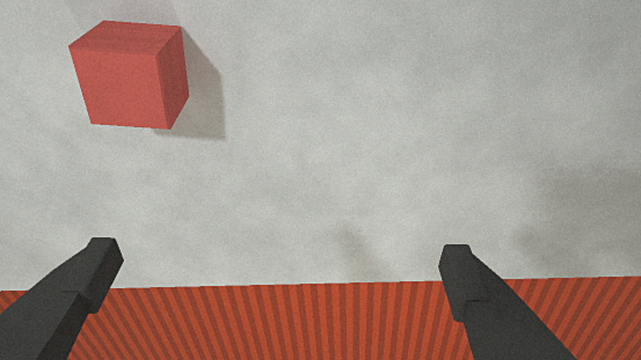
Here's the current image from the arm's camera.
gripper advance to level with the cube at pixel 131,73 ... 9.9 cm
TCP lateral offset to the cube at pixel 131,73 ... 7.6 cm to the left
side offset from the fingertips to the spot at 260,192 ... 2.8 cm to the left
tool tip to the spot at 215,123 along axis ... 13.9 cm
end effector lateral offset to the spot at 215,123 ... 5.2 cm to the left
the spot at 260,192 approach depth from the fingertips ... 14.0 cm
